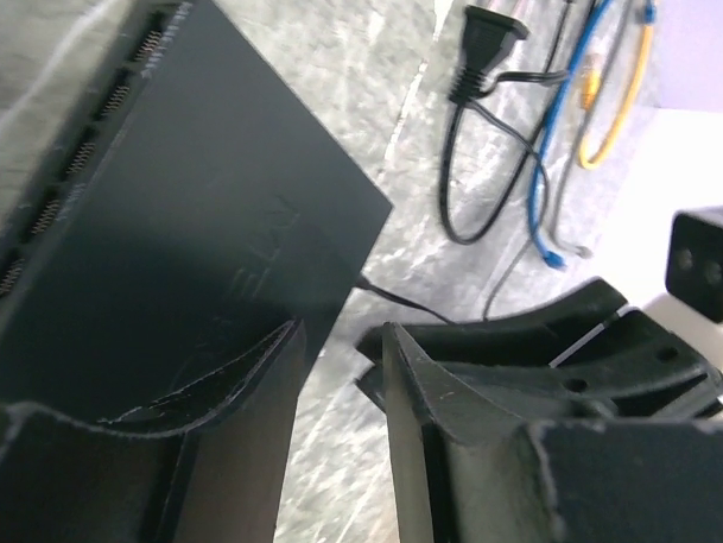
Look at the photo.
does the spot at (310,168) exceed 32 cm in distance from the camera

Nope.

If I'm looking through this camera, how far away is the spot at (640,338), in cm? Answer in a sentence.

Measured from the camera, the spot at (640,338) is 19.7 cm away.

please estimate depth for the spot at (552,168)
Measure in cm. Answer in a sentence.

The spot at (552,168) has a depth from the camera of 39.4 cm.

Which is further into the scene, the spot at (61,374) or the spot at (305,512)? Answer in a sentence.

Given the spot at (61,374) and the spot at (305,512), the farther one from the lens is the spot at (305,512).

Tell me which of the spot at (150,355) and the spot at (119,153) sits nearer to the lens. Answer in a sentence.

Depth-wise, of the spot at (150,355) and the spot at (119,153), the nearer is the spot at (119,153).

